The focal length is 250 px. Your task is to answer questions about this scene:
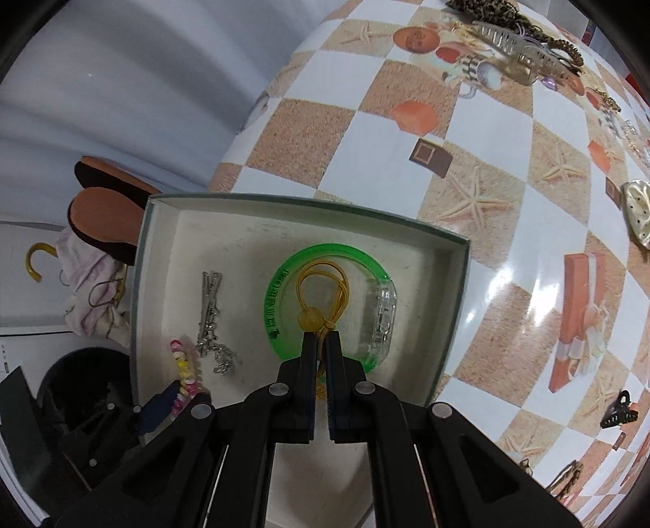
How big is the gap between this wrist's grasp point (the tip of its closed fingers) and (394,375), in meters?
0.048

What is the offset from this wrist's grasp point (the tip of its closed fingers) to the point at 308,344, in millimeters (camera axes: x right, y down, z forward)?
(-6, -7, -20)

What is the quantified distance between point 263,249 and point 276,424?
4.49 inches

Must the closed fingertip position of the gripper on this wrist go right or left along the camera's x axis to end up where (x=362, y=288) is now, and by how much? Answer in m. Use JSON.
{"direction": "right", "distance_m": 0.023}

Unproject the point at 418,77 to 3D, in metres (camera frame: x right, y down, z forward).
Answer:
(0.075, -0.150, 0.132)

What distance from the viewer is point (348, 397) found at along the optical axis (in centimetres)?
7.7

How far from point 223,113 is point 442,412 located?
53.5 cm

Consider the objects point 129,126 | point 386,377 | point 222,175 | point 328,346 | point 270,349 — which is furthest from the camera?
point 129,126

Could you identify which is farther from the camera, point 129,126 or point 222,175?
point 129,126

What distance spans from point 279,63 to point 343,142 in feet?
0.954

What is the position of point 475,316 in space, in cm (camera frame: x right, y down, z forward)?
(9.0, 2.3, 12.3)

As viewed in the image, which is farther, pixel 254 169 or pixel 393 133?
pixel 254 169

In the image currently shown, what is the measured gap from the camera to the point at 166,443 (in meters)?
0.050

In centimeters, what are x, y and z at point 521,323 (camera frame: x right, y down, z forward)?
(12.3, 2.8, 11.3)

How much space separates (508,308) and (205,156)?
21.75 inches

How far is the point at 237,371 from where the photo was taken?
16.2 centimetres

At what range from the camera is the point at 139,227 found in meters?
0.359

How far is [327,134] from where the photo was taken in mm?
152

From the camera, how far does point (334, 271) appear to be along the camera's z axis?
14.3 cm

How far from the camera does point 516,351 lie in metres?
0.113

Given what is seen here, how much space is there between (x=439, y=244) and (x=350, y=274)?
52 millimetres

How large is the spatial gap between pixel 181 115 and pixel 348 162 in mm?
390

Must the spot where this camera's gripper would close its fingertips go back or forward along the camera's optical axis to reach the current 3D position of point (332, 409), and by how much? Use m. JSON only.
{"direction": "back", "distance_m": 0.056}

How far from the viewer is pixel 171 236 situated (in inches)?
7.27

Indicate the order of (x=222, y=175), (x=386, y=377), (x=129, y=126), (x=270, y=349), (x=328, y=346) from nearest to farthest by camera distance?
(x=328, y=346) → (x=386, y=377) → (x=270, y=349) → (x=222, y=175) → (x=129, y=126)

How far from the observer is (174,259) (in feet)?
0.610

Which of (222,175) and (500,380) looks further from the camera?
(222,175)
